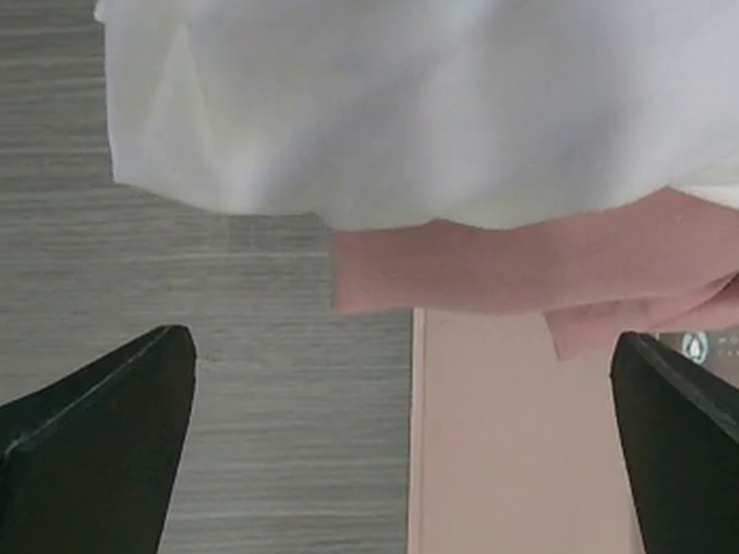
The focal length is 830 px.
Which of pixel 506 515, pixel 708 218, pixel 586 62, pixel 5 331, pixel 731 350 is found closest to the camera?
pixel 586 62

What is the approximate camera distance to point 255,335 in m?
0.255

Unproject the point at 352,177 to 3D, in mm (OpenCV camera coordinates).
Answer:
(-3, -18, 150)

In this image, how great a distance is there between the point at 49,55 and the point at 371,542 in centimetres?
18.2

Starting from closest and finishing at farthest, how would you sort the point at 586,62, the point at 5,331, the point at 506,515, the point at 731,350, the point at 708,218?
the point at 586,62
the point at 708,218
the point at 731,350
the point at 5,331
the point at 506,515

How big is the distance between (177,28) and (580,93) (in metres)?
0.069

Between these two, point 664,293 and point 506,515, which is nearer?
point 664,293

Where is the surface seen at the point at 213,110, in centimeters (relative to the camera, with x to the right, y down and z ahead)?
(-2.6, -2.8, 14.0)

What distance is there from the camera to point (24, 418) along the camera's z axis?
10.0 centimetres

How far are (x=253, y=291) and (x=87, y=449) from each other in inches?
5.78

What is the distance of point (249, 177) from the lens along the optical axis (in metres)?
0.149

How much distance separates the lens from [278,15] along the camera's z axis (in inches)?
5.03

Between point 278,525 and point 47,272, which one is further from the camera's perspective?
point 278,525

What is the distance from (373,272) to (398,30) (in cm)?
7.7

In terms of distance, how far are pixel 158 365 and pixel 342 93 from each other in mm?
53

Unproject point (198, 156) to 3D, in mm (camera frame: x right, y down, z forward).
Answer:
(-30, -21, 147)

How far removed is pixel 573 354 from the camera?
208mm

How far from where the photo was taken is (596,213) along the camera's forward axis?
0.599ft

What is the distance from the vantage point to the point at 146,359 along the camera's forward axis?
12.6 cm

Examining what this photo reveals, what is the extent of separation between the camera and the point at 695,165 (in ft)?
0.501

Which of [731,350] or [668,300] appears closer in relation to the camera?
[668,300]

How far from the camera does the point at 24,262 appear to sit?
24.6cm
